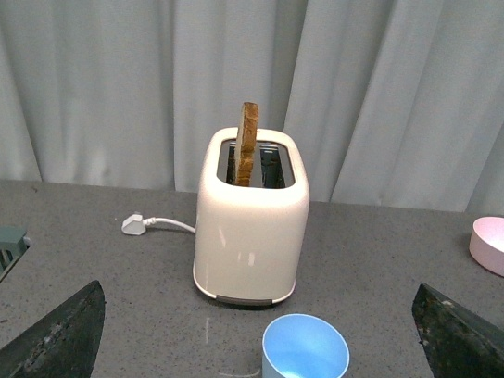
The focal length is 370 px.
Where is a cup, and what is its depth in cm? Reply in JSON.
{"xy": [306, 359], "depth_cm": 37.5}
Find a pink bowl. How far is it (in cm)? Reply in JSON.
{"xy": [488, 245], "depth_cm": 55.3}
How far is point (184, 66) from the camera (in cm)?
60.5
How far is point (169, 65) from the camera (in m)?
0.621
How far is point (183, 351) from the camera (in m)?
0.416
